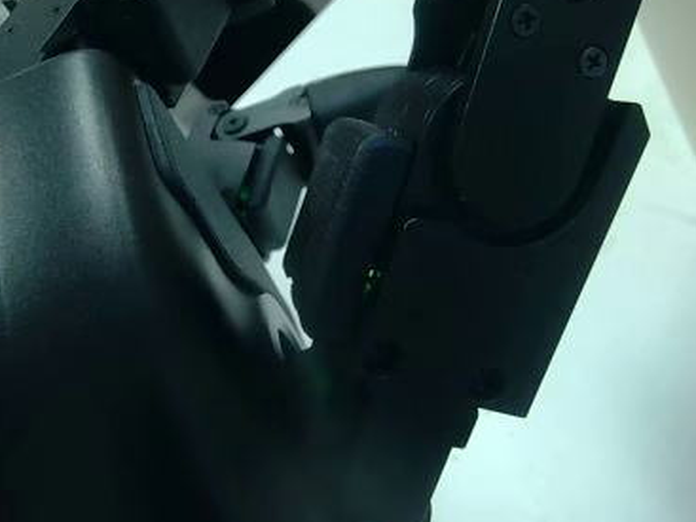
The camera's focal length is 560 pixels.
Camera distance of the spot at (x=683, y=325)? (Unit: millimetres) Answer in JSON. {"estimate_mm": 184}
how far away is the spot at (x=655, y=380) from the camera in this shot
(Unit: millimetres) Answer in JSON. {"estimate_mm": 183}
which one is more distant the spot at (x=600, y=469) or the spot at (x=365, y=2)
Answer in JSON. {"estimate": "spot at (x=365, y=2)"}
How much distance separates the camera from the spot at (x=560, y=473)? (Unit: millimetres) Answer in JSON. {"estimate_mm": 189}
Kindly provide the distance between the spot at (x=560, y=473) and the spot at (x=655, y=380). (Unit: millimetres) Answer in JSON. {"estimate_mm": 41}
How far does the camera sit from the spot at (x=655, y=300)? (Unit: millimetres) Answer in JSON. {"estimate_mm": 193}
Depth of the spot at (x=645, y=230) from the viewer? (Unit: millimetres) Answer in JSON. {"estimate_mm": 205}
